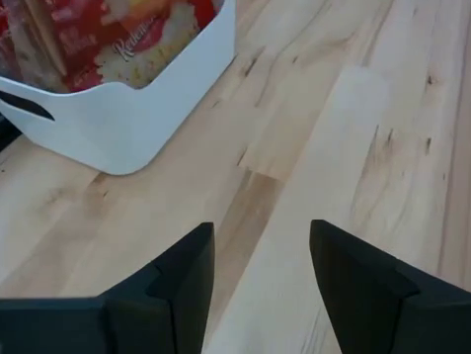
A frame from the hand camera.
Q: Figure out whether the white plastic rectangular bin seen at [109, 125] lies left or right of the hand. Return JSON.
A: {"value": "left"}
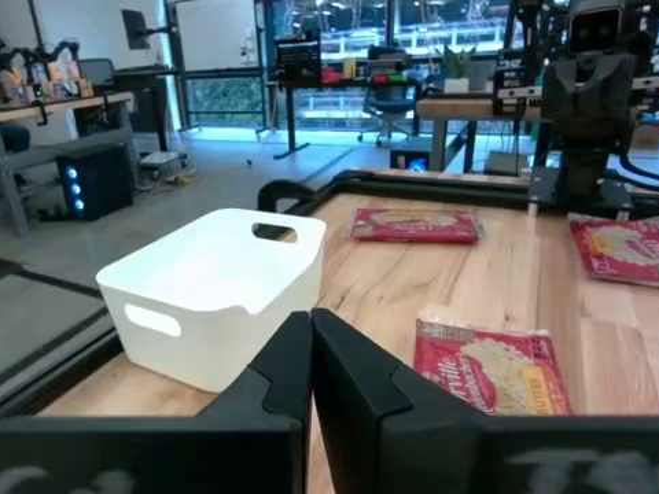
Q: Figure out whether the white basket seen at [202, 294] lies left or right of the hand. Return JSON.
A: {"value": "left"}
